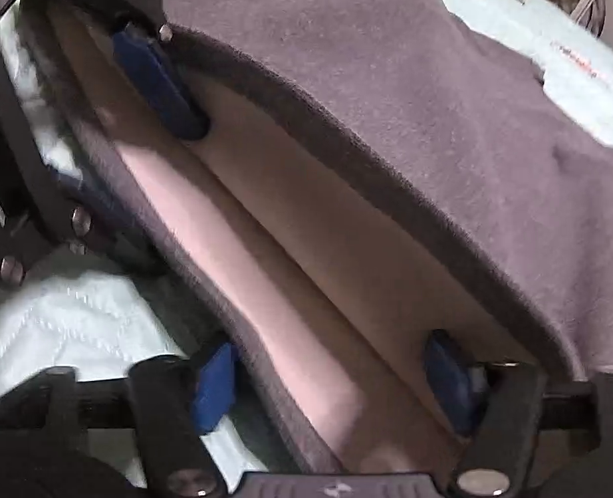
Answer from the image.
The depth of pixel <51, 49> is 21 cm.
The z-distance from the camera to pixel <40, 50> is 20 cm.
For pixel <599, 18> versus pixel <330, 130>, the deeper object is pixel <599, 18>.
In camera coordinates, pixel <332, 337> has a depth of 15 cm.
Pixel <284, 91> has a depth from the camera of 15 cm.
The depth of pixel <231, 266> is 16 cm.
